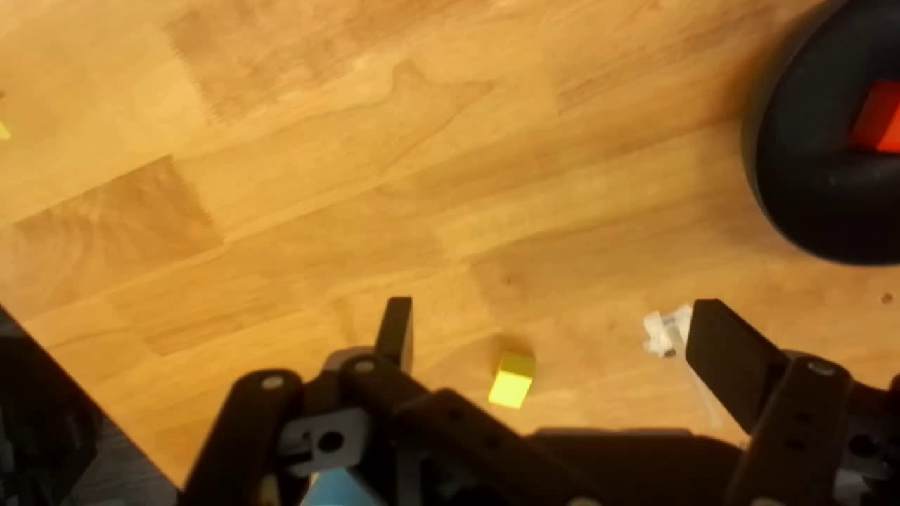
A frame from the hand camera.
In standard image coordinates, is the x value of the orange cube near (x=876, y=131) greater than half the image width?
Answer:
Yes.
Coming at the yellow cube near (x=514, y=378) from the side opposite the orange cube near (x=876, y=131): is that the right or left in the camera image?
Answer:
Left.
